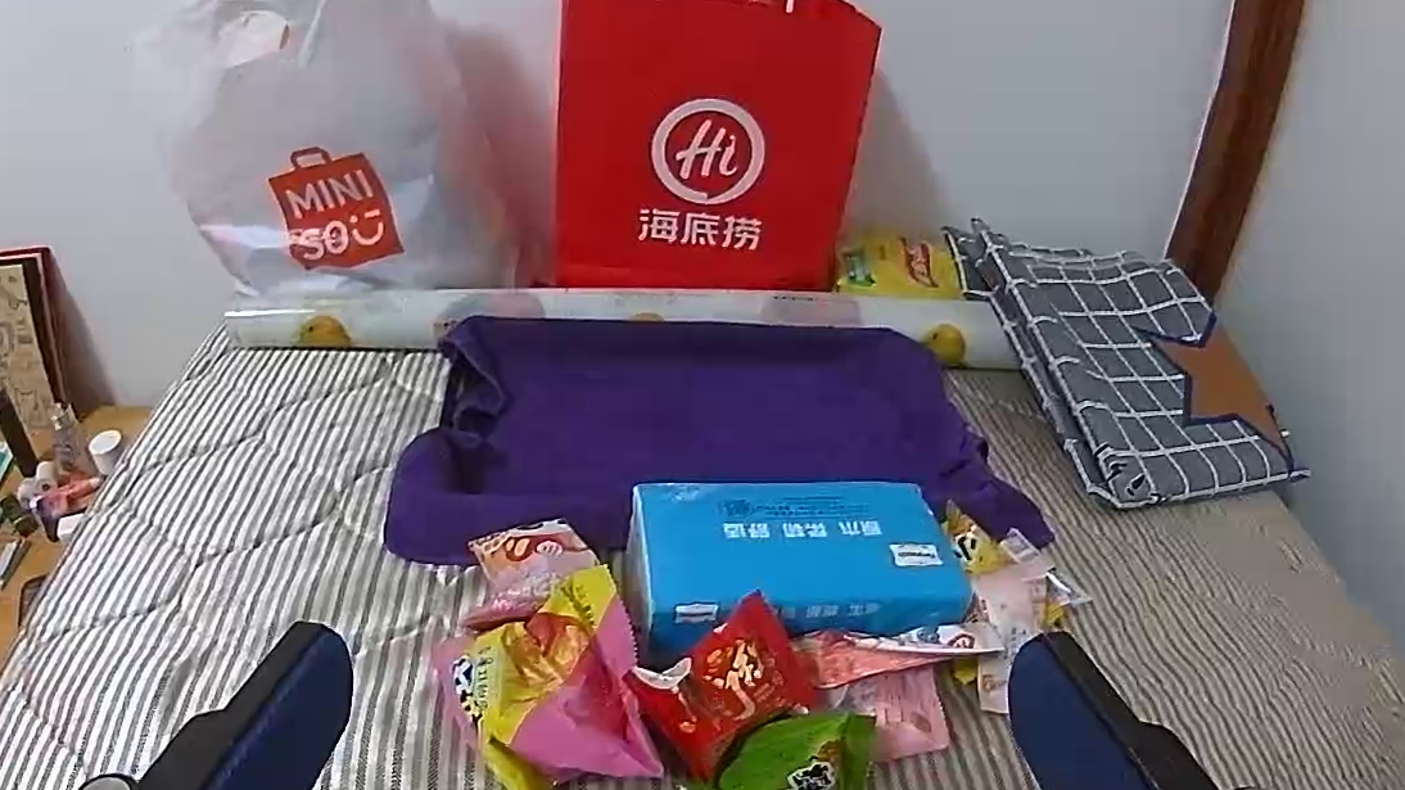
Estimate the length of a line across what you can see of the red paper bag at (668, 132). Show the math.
Actual size ≈ 22.6 cm
Edges: (558, 129), (859, 139)
Apparent size = sqrt((859 - 558)^2 + (139 - 129)^2) = 301 px
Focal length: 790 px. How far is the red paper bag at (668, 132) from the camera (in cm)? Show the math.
Depth = focal length * actual size / apparent size = 790 * 22.6 / 301 = 59.3 cm
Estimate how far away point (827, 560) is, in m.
0.36
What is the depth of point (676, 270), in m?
0.63
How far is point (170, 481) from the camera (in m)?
0.43
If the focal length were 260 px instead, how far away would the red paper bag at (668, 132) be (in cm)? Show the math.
Depth = focal length * actual size / apparent size = 260 * 22.6 / 301 = 19.5 cm
